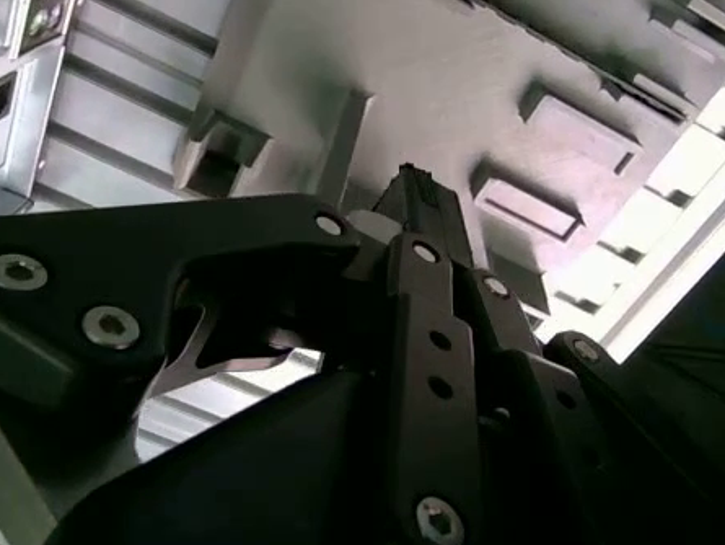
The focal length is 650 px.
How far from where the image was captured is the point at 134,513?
0.061 metres

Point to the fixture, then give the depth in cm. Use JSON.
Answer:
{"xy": [422, 44], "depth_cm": 29.3}

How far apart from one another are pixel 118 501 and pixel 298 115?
0.898ft

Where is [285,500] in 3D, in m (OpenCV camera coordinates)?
(-0.008, 0.024, 0.070)

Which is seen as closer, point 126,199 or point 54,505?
point 54,505

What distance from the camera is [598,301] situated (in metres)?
0.371

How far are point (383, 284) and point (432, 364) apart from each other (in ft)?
0.099

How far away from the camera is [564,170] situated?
1.053 ft

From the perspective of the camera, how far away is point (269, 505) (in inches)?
2.71

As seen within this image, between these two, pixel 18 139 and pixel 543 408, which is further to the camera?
pixel 18 139

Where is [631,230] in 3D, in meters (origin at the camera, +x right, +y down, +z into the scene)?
(0.145, -0.022, 0.345)

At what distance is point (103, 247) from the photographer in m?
0.088

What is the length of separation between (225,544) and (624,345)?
1.202 ft

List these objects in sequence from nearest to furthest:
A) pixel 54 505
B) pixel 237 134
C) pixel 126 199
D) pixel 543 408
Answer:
pixel 54 505, pixel 543 408, pixel 237 134, pixel 126 199

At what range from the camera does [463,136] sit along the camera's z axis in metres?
0.315

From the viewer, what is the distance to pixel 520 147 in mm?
316

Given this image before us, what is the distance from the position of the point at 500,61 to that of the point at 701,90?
0.095 meters

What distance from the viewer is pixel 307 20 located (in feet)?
0.956
